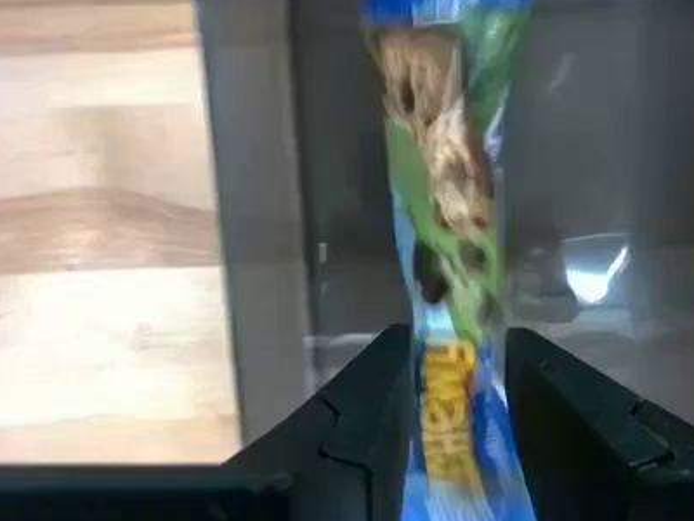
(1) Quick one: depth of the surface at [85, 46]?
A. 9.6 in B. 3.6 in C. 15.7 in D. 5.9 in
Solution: D. 5.9 in
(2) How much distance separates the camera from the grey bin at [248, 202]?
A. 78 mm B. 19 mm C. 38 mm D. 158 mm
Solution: D. 158 mm
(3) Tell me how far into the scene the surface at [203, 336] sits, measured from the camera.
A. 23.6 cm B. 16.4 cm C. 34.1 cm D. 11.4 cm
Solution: B. 16.4 cm
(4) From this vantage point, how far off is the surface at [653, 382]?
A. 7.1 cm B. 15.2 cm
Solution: B. 15.2 cm
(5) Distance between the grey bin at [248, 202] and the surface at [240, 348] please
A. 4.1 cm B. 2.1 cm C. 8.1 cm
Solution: A. 4.1 cm
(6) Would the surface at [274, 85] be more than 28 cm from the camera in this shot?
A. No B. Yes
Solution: A. No
